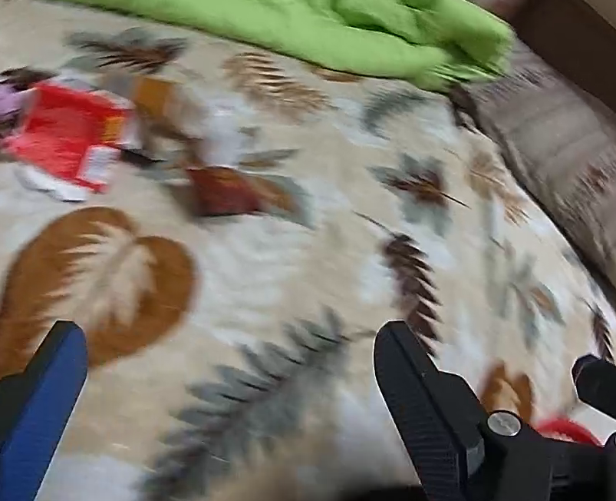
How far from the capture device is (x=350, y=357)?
0.337m

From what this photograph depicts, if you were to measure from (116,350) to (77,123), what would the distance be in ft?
0.592

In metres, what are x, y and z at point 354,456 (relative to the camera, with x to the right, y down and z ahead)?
(0.035, 0.137, 0.295)

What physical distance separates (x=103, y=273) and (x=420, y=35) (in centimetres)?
68.3

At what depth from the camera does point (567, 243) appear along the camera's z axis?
0.676 meters

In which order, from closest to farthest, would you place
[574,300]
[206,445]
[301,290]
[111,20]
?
[206,445], [301,290], [111,20], [574,300]

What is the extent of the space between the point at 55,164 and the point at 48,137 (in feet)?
0.084

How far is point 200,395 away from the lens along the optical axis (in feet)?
0.864

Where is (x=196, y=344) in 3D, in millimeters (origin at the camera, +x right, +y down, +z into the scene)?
(-67, 59, 283)

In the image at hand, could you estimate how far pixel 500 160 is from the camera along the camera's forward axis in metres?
0.730

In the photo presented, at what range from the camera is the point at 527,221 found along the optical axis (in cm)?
65.4

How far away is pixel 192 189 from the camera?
37.5 cm

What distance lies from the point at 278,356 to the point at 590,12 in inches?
39.22

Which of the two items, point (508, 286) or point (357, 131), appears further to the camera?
point (357, 131)

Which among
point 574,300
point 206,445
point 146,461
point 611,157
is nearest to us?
point 146,461

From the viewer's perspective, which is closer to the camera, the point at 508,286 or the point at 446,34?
the point at 508,286

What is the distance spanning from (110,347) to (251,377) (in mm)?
89

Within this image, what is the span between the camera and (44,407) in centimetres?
8.2

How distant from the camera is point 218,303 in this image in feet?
1.020

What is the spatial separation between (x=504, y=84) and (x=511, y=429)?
0.871 metres

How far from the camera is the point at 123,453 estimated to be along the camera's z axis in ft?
0.726

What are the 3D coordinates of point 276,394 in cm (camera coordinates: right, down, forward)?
(-1.8, 9.1, 28.9)
